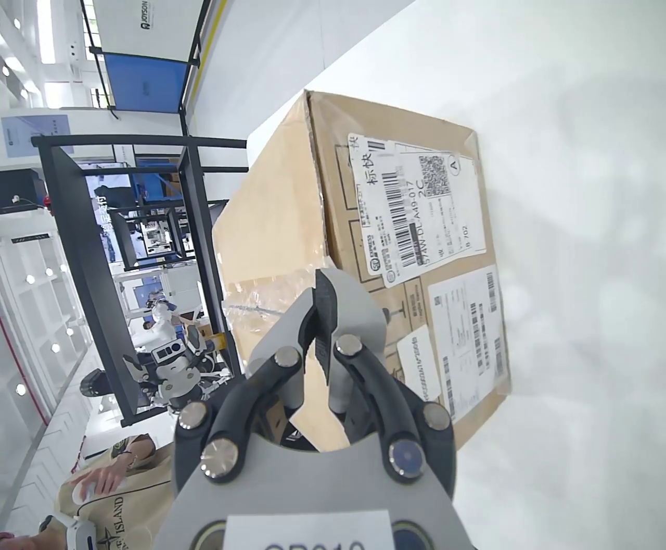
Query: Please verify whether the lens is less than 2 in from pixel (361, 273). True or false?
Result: False
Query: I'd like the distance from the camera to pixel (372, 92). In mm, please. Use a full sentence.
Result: Relative to the camera, pixel (372, 92) sits at a depth of 280 mm.
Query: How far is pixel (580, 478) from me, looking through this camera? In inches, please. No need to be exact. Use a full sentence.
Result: Relative to the camera, pixel (580, 478) sits at a depth of 7 in.
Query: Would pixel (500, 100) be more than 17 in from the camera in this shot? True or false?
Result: False
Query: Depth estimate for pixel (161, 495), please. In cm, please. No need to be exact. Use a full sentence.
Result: The z-distance from the camera to pixel (161, 495) is 74 cm.
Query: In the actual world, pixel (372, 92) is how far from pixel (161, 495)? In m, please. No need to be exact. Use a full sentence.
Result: Pixel (372, 92) and pixel (161, 495) sit about 1.16 m from each other.
